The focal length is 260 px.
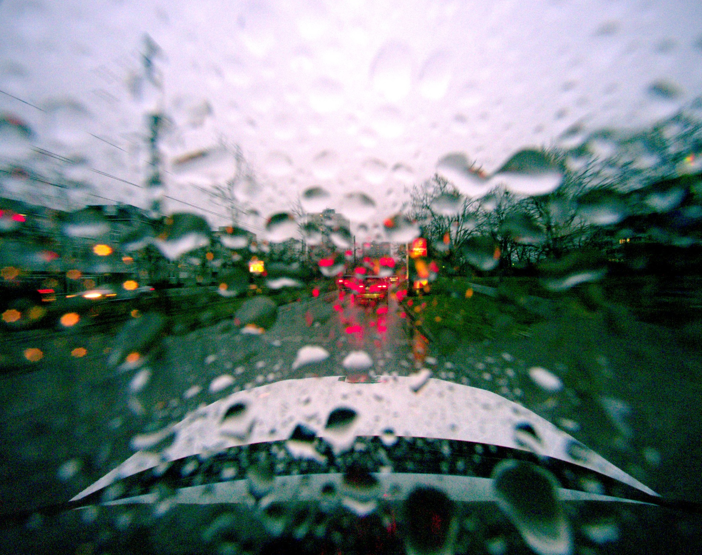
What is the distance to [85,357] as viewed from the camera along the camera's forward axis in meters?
5.16

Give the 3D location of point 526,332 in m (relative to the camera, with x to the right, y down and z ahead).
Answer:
(4.16, 1.37, 6.41)

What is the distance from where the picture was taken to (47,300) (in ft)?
16.3

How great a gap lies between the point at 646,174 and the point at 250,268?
63957 mm

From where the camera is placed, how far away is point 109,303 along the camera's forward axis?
16.3m

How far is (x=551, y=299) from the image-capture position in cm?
1244

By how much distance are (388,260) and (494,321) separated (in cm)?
654

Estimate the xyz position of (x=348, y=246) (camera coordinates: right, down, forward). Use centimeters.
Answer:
(-124, -470, 4241)

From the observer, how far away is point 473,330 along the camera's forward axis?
688 cm

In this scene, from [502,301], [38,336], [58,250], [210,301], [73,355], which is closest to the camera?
[38,336]

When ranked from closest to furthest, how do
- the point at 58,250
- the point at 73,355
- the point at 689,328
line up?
the point at 73,355 → the point at 689,328 → the point at 58,250

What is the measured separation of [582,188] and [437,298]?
1130 centimetres

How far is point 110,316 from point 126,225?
49.9 metres

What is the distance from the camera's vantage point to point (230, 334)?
24.0 feet

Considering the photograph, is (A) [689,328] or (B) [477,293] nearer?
(A) [689,328]

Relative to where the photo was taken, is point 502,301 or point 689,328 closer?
point 689,328

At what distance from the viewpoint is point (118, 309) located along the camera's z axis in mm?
13353

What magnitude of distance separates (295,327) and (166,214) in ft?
16.8

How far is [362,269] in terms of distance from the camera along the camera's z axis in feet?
44.0

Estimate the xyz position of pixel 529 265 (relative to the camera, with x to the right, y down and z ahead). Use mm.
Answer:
(36389, -2249, 55121)

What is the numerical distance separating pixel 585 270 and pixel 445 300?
4218 centimetres

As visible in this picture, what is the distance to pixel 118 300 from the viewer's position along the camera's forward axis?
17.9 metres

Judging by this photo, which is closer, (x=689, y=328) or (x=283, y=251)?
(x=689, y=328)
